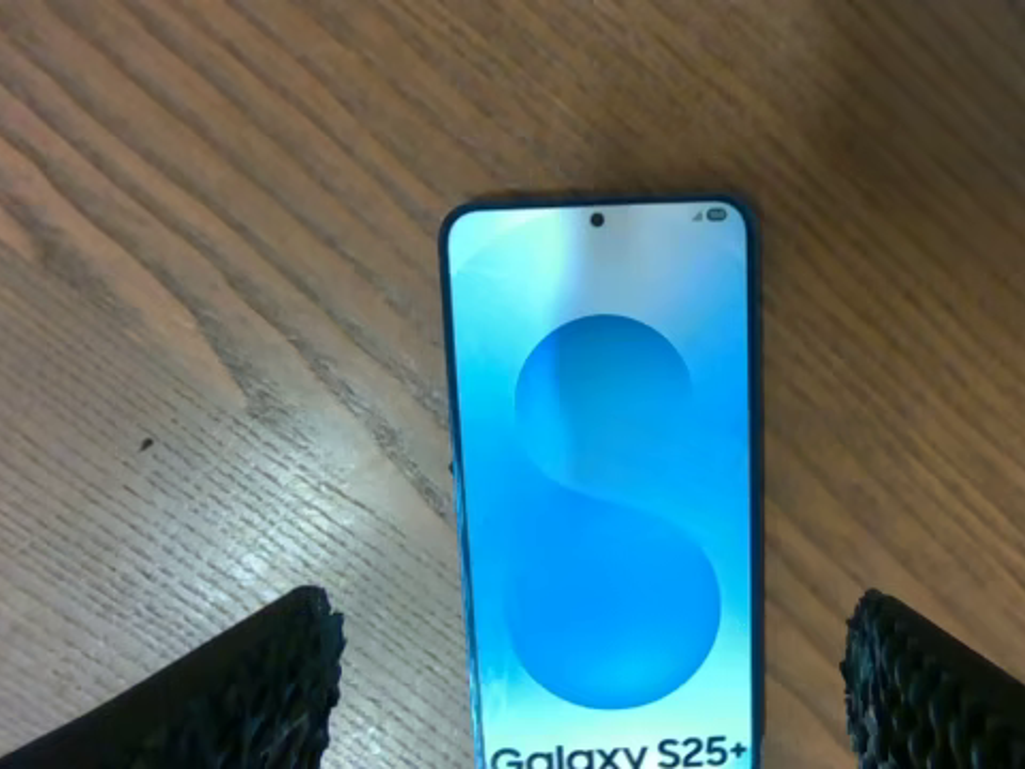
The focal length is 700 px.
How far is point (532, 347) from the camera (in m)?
0.17
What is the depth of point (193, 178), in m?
0.17
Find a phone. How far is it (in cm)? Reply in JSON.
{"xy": [601, 302], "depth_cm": 16.7}
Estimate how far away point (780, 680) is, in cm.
19.2
